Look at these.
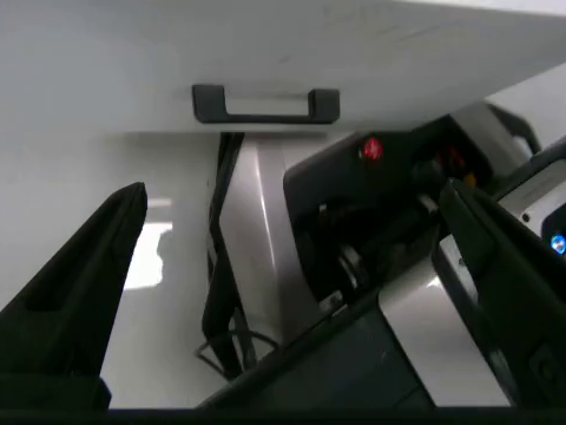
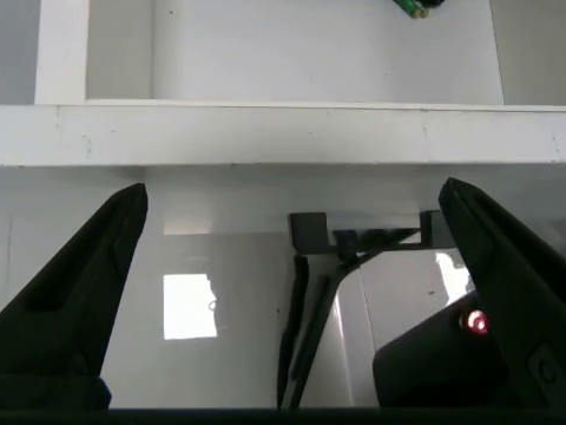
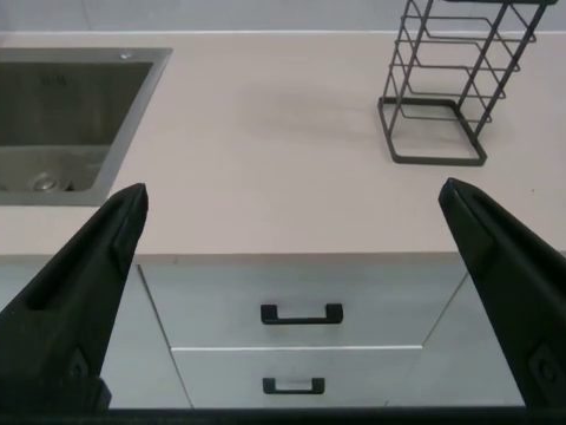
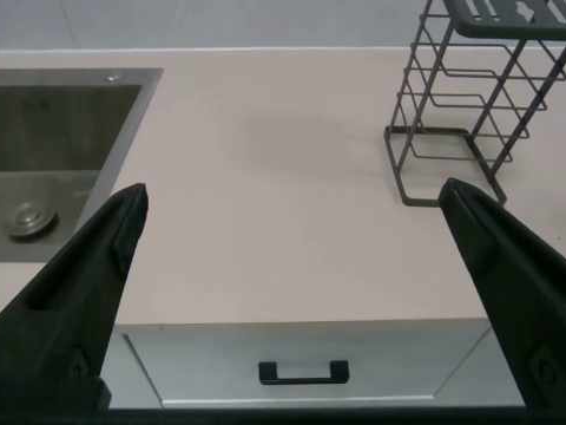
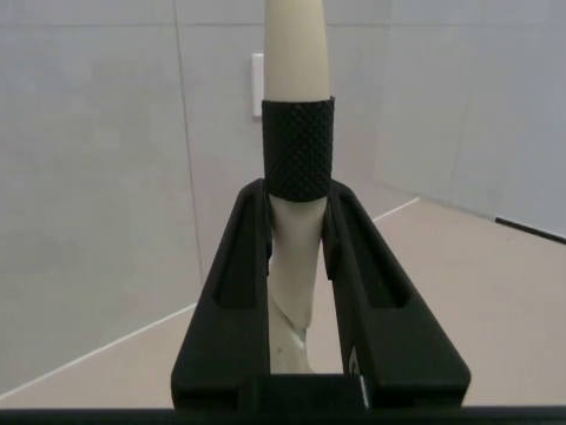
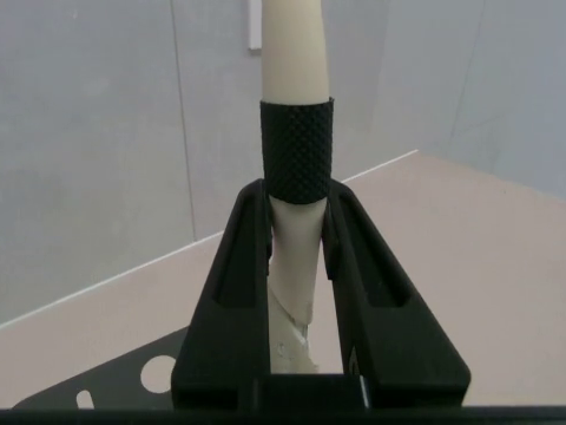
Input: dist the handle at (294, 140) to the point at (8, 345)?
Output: 43.2 centimeters
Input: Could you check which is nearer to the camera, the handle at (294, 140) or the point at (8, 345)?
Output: the handle at (294, 140)
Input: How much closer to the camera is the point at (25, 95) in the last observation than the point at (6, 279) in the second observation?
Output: 23.6 centimeters
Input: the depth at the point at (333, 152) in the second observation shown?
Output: 13.0 centimeters
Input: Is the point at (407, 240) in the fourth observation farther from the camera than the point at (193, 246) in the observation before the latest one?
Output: nope
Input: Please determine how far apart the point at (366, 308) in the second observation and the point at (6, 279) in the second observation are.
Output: 52.2 centimeters
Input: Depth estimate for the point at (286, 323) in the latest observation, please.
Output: 12.2 centimeters
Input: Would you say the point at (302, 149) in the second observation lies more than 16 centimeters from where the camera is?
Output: nope
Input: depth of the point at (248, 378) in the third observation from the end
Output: 42.8 centimeters
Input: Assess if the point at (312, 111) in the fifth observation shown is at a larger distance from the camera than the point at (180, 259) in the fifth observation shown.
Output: nope
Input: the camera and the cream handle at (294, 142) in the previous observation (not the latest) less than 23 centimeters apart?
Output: yep
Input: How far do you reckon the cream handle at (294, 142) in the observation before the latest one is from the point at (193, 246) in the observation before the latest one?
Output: 40.9 centimeters
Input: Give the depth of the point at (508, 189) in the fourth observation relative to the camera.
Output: 46.4 centimeters
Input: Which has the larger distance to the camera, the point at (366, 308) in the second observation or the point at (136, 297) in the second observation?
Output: the point at (136, 297) in the second observation
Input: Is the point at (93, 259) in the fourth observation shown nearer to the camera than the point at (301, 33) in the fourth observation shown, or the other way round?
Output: the point at (93, 259) in the fourth observation shown
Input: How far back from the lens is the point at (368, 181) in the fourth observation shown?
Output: 46.3 centimeters
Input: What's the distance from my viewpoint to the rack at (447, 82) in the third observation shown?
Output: 64.8 centimeters
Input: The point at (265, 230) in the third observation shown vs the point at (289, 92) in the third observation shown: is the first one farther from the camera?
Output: nope
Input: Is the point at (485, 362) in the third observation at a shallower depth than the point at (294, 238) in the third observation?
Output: nope
